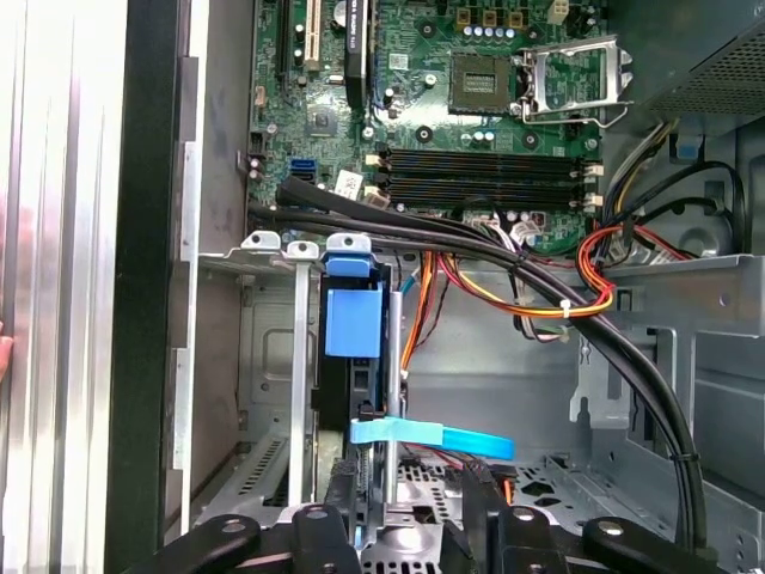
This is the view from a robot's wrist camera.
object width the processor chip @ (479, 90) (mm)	41
